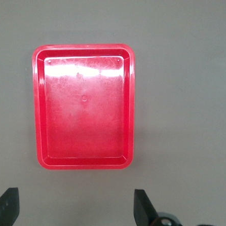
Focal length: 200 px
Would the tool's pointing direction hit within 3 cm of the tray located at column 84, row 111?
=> No.
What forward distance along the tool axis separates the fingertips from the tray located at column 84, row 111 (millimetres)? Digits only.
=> 395
